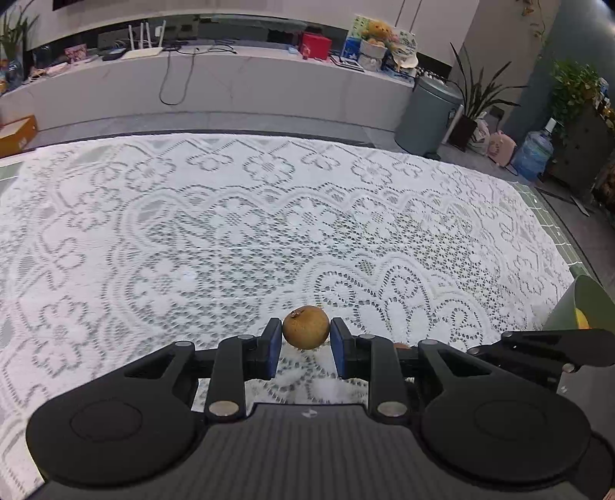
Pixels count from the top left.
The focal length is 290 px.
### How much is the distance from the surface at (388, 236) to the surface at (306, 95)? Reply in plain English.
The surface at (388, 236) and the surface at (306, 95) are 1.23 m apart.

### Which has the larger distance to the camera, the surface at (458, 147) or the surface at (114, 227)? Reply in plain English.
Between the surface at (114, 227) and the surface at (458, 147), the one that lies farther from the camera is the surface at (458, 147).

### Is it the surface at (388, 236) or the surface at (361, 110) that's farther from the camera? Reply in plain English.
Between the surface at (388, 236) and the surface at (361, 110), the more distant from the lens is the surface at (361, 110).

### how far away is the surface at (92, 413) from the camera in this shot
Reply in plain English.
Looking through the camera, the surface at (92, 413) is about 0.05 m away.

### How far away from the viewer does the surface at (288, 130) sit? Reply in plain English.
The camera depth at the surface at (288, 130) is 1.24 m.

### What distance is the surface at (306, 95) from the camera at? Reply in plain English.
From where the picture was taken, the surface at (306, 95) is about 1.25 m away.

